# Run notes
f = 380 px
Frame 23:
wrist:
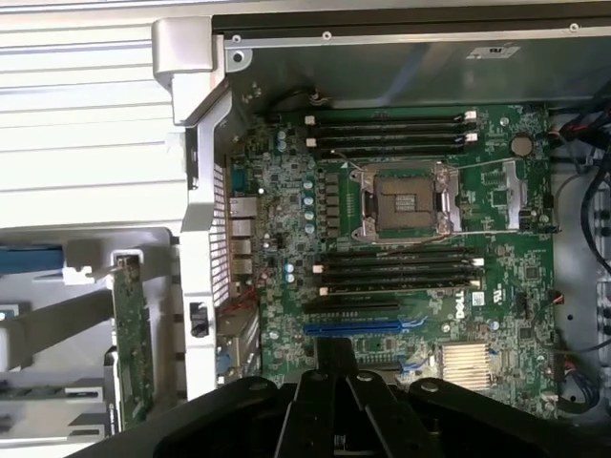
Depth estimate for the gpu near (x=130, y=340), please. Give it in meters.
0.316
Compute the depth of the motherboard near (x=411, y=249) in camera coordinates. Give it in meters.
0.354
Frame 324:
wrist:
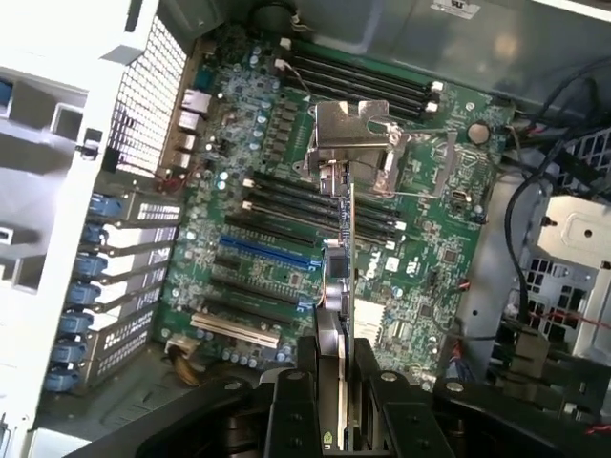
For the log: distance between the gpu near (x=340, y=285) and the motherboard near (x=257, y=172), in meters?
0.230
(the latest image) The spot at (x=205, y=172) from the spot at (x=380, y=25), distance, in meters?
0.203
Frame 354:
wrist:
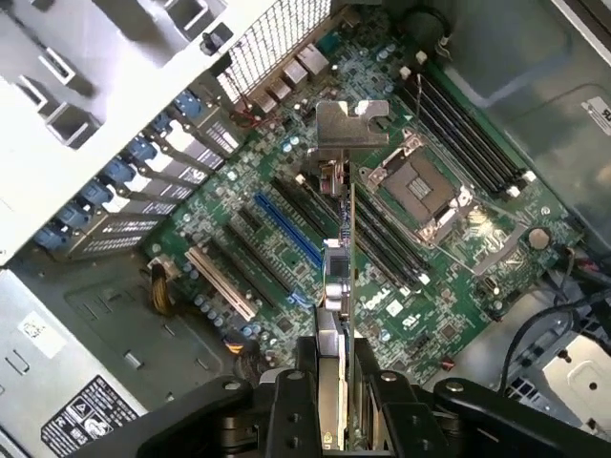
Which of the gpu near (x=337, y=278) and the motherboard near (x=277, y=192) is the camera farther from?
motherboard
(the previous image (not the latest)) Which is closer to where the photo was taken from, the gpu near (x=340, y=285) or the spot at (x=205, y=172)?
gpu near (x=340, y=285)
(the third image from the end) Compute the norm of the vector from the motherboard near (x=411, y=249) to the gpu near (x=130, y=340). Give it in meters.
0.261
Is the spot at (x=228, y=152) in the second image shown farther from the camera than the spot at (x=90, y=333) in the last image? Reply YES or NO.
YES
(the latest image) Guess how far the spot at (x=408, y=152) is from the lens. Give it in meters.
0.352
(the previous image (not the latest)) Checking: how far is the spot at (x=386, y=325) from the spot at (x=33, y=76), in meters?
0.441
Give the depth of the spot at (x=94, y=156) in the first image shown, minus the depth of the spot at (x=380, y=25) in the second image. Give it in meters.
0.072
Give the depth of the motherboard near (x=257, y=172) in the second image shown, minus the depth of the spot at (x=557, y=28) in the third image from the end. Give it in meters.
0.146
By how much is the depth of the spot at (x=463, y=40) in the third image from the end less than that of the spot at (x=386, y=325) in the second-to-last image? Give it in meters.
0.155
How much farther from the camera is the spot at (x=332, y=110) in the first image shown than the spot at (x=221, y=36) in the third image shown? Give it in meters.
0.153
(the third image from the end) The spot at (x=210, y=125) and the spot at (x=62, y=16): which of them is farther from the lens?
spot at (x=62, y=16)
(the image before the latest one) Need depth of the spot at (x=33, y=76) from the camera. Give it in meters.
0.385
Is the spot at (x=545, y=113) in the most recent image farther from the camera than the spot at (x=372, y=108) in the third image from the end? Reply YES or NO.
NO
